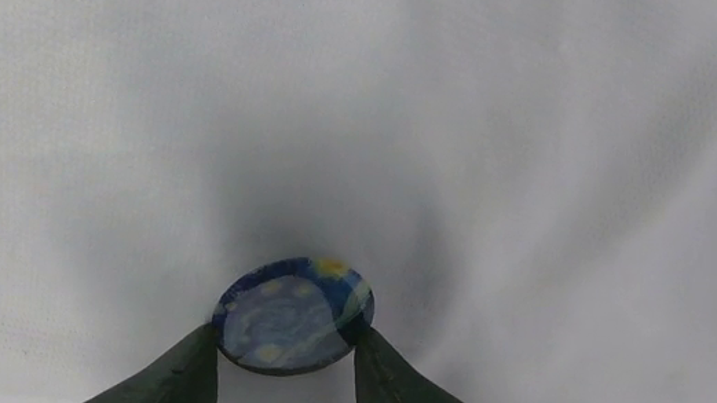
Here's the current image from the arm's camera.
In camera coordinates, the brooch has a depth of 14 cm.
